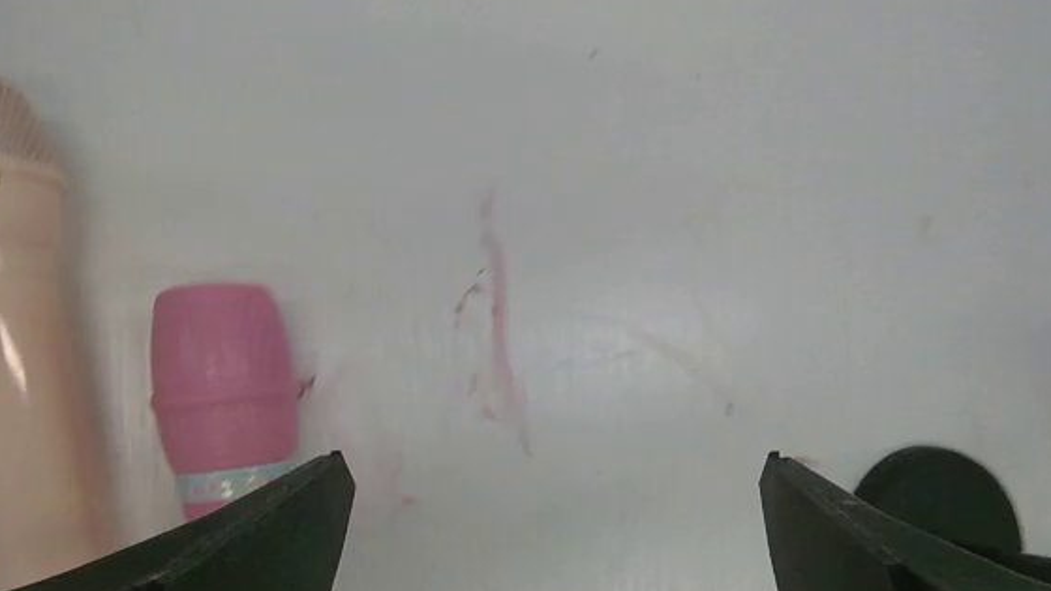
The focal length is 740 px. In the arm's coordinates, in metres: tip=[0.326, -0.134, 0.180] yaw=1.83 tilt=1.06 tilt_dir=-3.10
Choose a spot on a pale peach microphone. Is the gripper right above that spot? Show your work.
Pale peach microphone: at (42, 471)
Spot straight below the gripper: (429, 483)
Error right in the image ≈ -0.124 m
Error up in the image ≈ 0.003 m
Image right, in the arm's axes = (cos(yaw), sin(yaw)) = (cos(1.83), sin(1.83)) = (-0.256, 0.967)
Image up, in the arm's axes = (-sin(yaw), cos(yaw)) = (-0.967, -0.256)
Move = error right * image right + error up * image up = -0.124 * (-0.256, 0.967) + 0.003 * (-0.967, -0.256) = (0.029, -0.121) m
New position = tip + move = (0.326, -0.134) + (0.029, -0.121) = (0.355, -0.255) m
Distance to move = sqrt(0.029^2 + (-0.121)^2) = 0.124 m
Lined up (within 0.02 m)? 0.124 >= 0.02, so no
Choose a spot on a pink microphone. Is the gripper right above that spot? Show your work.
Pink microphone: at (226, 387)
Spot straight below the gripper: (429, 483)
Error right in the image ≈ -0.073 m
Error up in the image ≈ 0.030 m
Image right, in the arm's axes = (cos(yaw), sin(yaw)) = (cos(1.83), sin(1.83)) = (-0.256, 0.967)
Image up, in the arm's axes = (-sin(yaw), cos(yaw)) = (-0.967, -0.256)
Move = error right * image right + error up * image up = -0.073 * (-0.256, 0.967) + 0.030 * (-0.967, -0.256) = (-0.010, -0.078) m
New position = tip + move = (0.326, -0.134) + (-0.010, -0.078) = (0.316, -0.212) m
Distance to move = sqrt((-0.010)^2 + (-0.078)^2) = 0.079 m
Lined up (within 0.02 m)? 0.079 >= 0.02, so no
